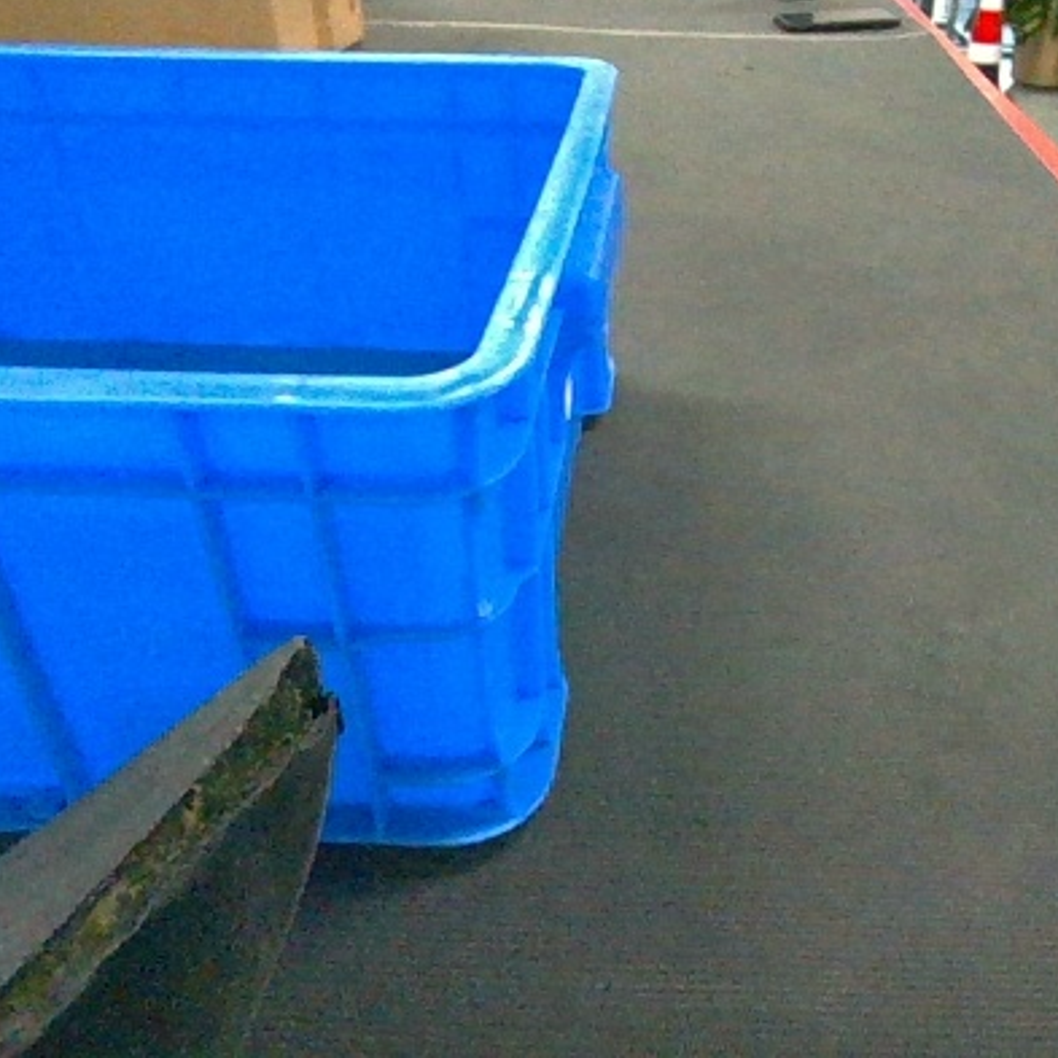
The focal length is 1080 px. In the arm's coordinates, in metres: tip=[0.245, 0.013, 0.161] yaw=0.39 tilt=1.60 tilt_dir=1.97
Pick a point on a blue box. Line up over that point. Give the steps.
Blue box: at (176, 418)
Where the gripper would land: below the picture
Gap right in the picture: about -0.127 m
Gap up in the picture: about 0.140 m
Picture right, in the arm's axes = (cos(yaw), sin(yaw)) = (cos(0.39), sin(0.39)) = (0.925, 0.380)
Picture up, in the arm's axes = (-sin(yaw), cos(yaw)) = (-0.380, 0.925)
Move = gap right * picture right + gap up * picture up = -0.127 * (0.925, 0.380) + 0.140 * (-0.380, 0.925) = (-0.171, 0.081) m
Goal = tip + move = (0.245, 0.013) + (-0.171, 0.081) = (0.074, 0.094) m
Distance to move = sqrt((-0.171)^2 + 0.081^2) = 0.189 m
Lined up to begin with (within 0.02 m)? 0.189 >= 0.02, so no
